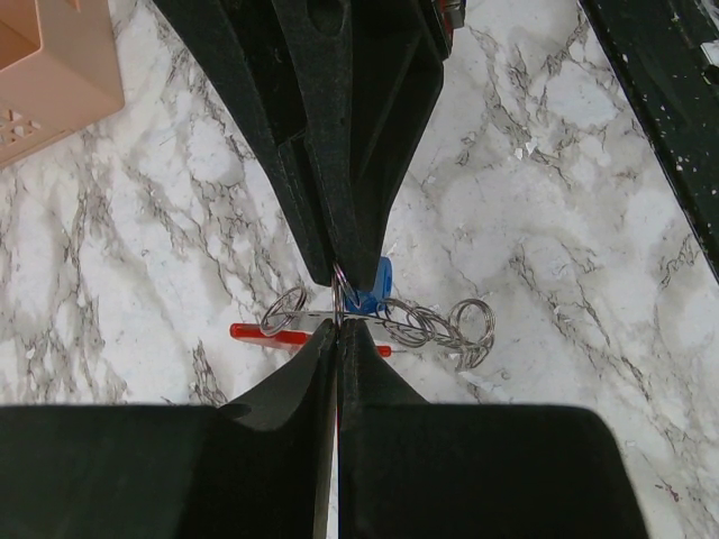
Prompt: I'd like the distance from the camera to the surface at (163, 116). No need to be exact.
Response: 424 millimetres

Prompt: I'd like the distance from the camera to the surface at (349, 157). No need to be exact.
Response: 123 millimetres

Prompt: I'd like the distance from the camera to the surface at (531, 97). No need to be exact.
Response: 334 millimetres

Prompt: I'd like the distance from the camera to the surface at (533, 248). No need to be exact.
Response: 314 millimetres

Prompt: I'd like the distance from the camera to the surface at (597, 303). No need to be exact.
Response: 297 millimetres

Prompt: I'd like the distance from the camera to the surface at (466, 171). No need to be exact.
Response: 337 millimetres

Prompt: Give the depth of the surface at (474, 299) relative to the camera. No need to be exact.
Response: 316 millimetres

